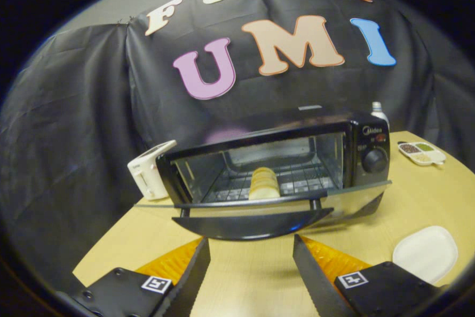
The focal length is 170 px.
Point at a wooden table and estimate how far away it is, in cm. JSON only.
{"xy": [248, 291], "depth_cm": 20.2}
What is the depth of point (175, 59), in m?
0.606
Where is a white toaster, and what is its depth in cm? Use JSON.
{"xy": [149, 171], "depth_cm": 49.5}
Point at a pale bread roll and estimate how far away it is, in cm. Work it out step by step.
Location: (264, 183)
Edge pixels: (250, 184), (277, 181)
Apparent span = sqrt((277 - 250)^2 + (184 - 181)^2) = 27 px
Actual span: about 4.5 cm
Distance from the camera = focal length * actual span / apparent span = 170 * 4.5 / 27 = 28.3 cm
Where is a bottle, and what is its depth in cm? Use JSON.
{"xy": [378, 111], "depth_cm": 35.7}
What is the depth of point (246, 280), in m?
0.224
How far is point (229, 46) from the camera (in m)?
0.544
